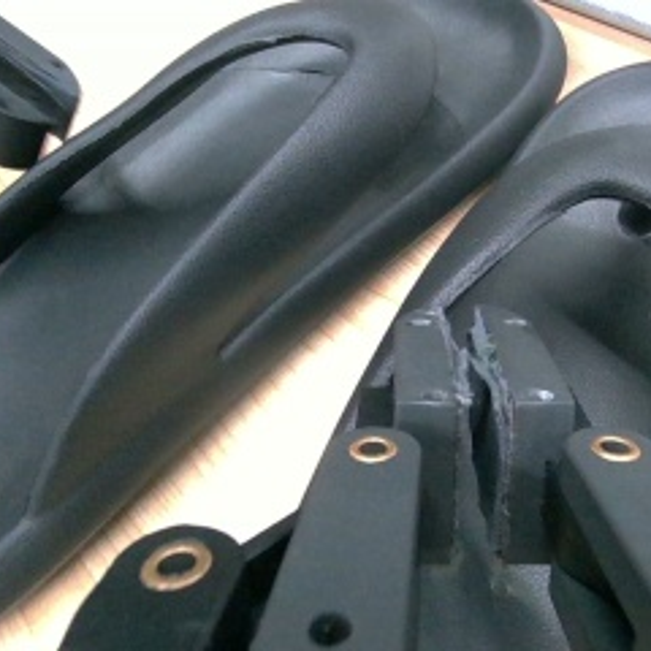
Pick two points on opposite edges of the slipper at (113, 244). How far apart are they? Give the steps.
True size ≈ 8.7 cm
Opposite edges: (40, 164), (244, 389)
Size in the image = √((244 − 40)² + (389 − 164)²) = 304 px
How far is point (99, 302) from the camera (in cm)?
17.0
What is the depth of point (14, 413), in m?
0.158
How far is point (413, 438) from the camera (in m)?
0.079
